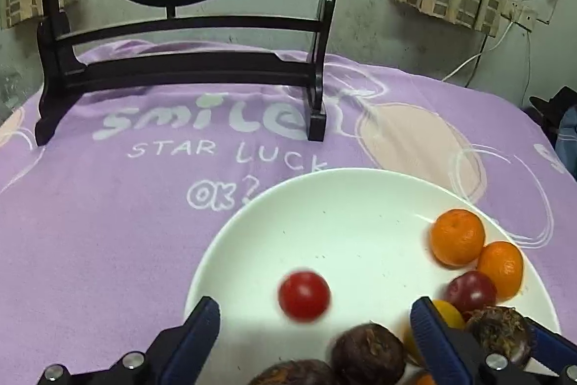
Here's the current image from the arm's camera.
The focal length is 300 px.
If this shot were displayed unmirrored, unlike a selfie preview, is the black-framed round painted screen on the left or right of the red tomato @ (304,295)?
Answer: left
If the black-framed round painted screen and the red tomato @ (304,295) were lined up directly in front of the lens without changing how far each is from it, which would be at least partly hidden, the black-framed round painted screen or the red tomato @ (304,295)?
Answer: the black-framed round painted screen
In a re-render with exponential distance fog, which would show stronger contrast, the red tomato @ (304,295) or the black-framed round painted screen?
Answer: the red tomato
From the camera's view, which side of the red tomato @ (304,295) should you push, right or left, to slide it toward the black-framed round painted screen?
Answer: right
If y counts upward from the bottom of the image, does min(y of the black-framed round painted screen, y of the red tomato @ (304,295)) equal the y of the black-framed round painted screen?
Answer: no
